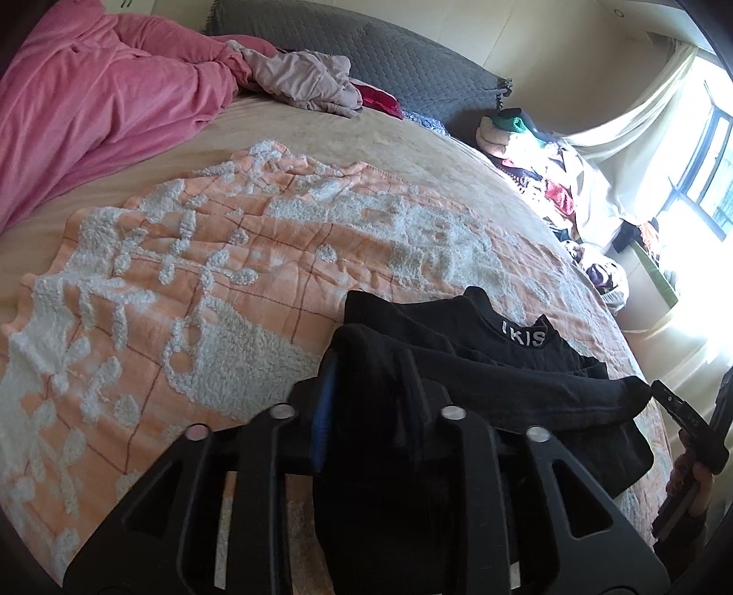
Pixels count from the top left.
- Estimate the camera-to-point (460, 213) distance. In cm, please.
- ~48.8 centimeters
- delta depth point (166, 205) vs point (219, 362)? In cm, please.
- ~6.8 centimeters
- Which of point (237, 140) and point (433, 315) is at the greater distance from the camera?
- point (237, 140)
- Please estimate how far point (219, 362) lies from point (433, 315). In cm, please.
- ~17.3 centimeters
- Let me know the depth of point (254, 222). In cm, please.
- ~22.8 centimeters
